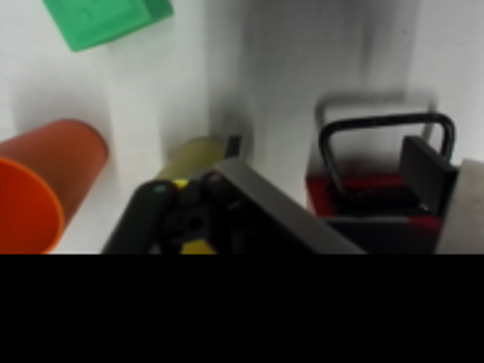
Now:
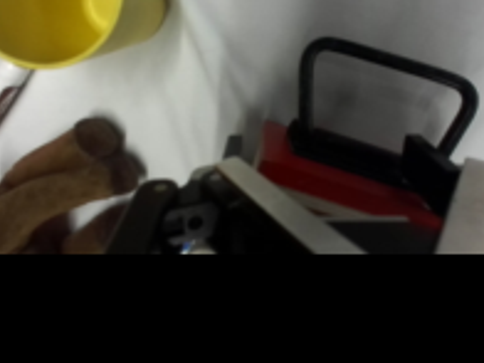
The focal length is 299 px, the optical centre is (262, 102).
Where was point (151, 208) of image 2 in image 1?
on the gripper
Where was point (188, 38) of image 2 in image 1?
hidden
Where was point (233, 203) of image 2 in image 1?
on the gripper
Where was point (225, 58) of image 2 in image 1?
hidden
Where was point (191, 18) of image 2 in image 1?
hidden
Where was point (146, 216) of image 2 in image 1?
on the gripper
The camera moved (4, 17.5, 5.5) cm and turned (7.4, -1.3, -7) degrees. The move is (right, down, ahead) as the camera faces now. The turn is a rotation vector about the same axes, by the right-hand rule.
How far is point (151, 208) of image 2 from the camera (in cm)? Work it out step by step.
Match in image 1: it moves with the camera, so can't triangulate
Depth ≈ 9.1 cm
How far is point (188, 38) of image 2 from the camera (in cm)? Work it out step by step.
Match in image 1: hidden, so can't triangulate
Depth ≈ 20.6 cm
